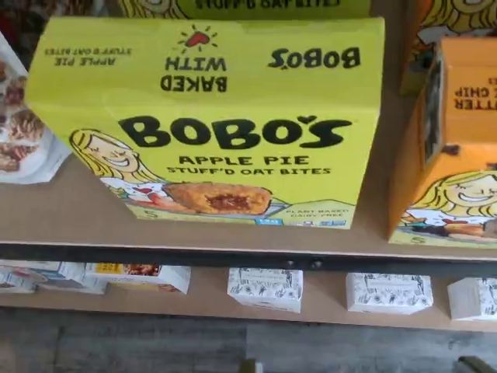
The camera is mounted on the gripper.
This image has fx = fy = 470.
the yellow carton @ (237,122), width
151 mm

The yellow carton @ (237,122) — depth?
204 mm

